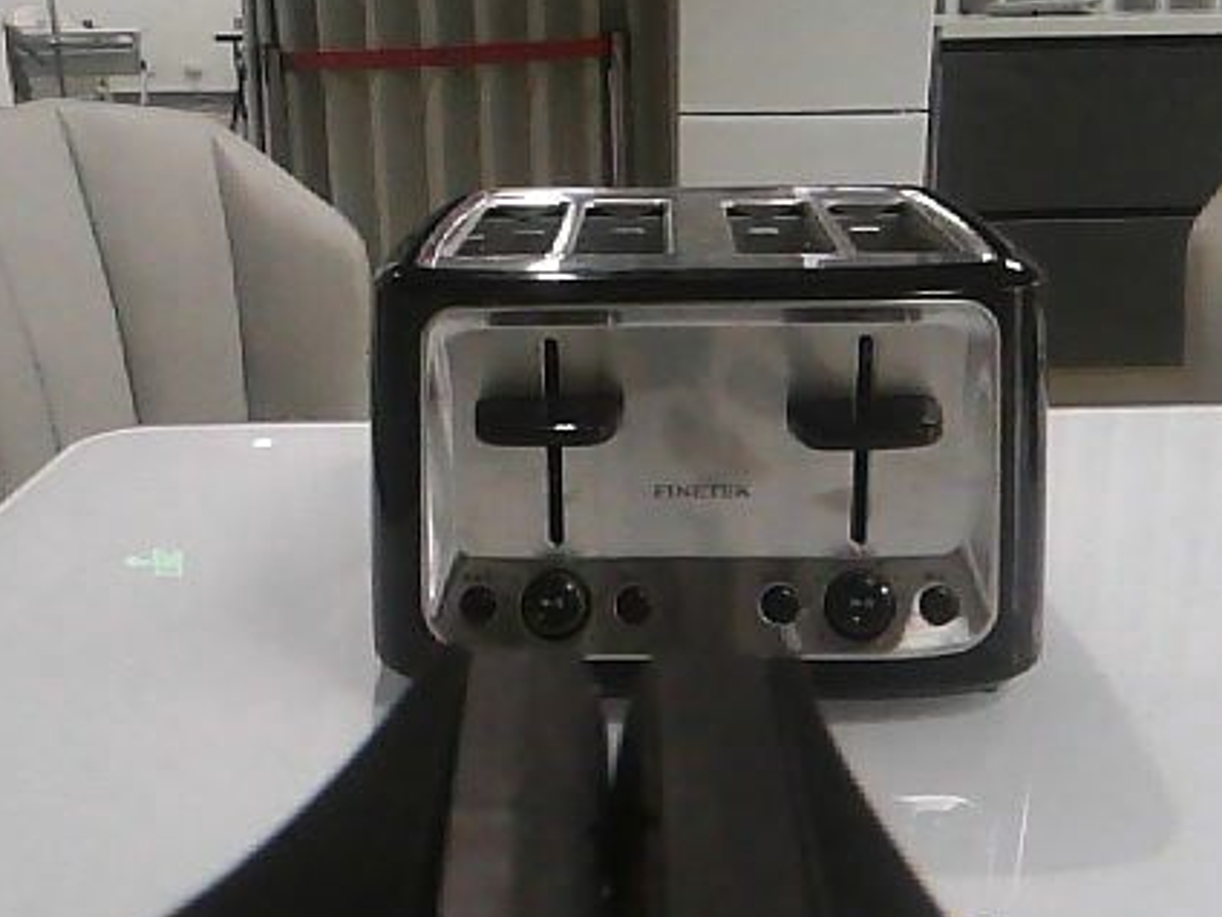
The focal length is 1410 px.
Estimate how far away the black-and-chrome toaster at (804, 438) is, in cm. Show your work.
Physical size ≈ 24.7 cm
Edge pixels: (376, 438), (1041, 438)
Apparent size = 1041 - 376 = 665 px
Distance = focal length · physical size / apparent size = 1410 · 24.7 / 665 = 52.4 cm
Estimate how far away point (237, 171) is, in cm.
163.1
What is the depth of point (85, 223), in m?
1.51
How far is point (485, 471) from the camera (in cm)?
53.1
